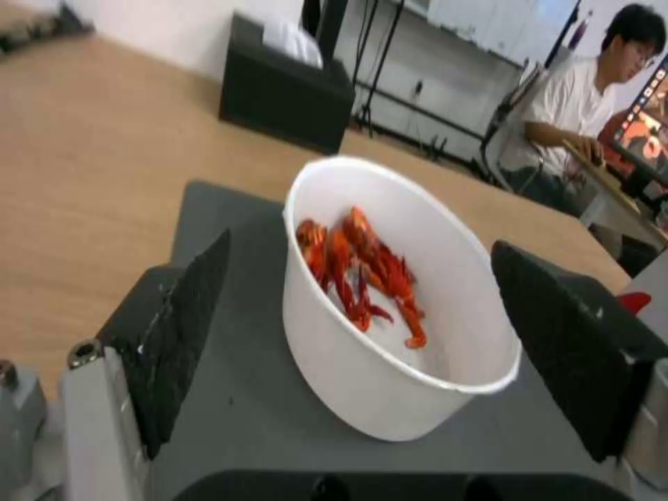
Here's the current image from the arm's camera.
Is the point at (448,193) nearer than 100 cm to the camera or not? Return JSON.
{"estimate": true}
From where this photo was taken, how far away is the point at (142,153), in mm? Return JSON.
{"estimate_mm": 409}
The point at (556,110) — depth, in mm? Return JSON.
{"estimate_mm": 1898}
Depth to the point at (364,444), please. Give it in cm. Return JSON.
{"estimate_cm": 28.6}
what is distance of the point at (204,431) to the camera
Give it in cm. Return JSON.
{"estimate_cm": 24.5}
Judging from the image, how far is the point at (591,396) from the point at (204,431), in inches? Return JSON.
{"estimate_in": 9.3}
